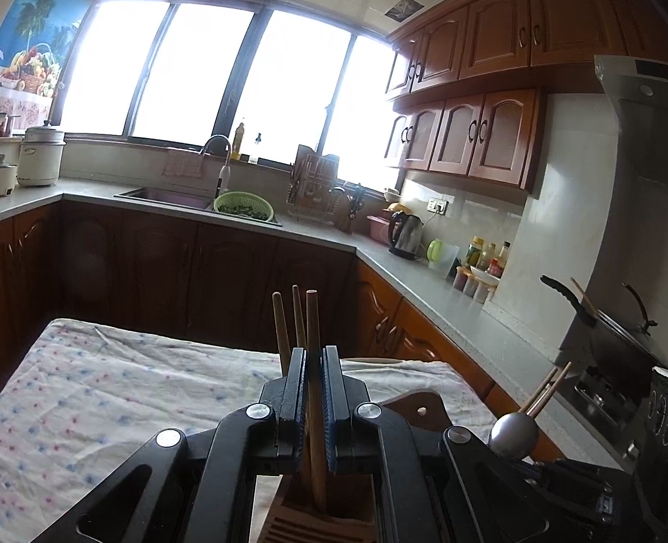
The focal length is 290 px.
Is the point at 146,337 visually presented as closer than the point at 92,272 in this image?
Yes

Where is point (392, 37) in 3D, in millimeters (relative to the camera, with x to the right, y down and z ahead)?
(450, -1640, 1542)

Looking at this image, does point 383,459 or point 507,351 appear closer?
point 383,459

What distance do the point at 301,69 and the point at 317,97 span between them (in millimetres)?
243

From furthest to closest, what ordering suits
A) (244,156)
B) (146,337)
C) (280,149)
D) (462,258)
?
(280,149) → (244,156) → (462,258) → (146,337)

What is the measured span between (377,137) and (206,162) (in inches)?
46.83

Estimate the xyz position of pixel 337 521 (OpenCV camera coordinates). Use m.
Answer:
(0.006, 0.151, 0.129)

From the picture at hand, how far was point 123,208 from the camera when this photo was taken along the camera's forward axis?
38.33 inches

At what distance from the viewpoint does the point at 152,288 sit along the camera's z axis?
1141mm

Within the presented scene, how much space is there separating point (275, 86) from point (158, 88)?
804 millimetres

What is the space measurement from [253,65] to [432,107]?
1.183 meters

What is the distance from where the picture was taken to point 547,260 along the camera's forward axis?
2.486 ft

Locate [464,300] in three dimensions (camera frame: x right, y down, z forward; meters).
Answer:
(0.492, 0.104, 1.020)

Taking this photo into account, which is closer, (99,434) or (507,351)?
(99,434)

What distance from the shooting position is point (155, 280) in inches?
44.61

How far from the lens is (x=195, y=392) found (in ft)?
1.056

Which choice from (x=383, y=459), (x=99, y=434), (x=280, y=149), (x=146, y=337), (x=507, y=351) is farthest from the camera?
(x=280, y=149)

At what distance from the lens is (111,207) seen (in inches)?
37.54

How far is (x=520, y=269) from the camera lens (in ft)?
2.812

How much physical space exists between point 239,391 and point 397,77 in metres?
1.879

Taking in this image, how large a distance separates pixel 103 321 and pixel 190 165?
98.9cm

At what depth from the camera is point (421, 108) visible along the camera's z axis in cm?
145.2

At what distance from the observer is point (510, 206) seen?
115.6 cm
